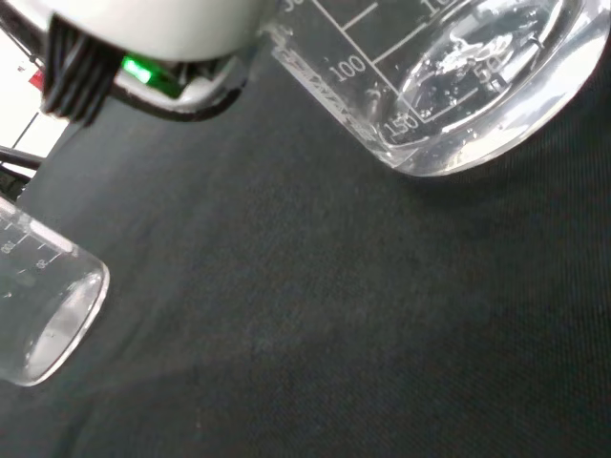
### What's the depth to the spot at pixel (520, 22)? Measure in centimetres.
10.8 cm.

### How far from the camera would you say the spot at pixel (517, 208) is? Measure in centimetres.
11.2 cm.

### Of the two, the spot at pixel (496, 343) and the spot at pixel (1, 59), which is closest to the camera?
The spot at pixel (496, 343).

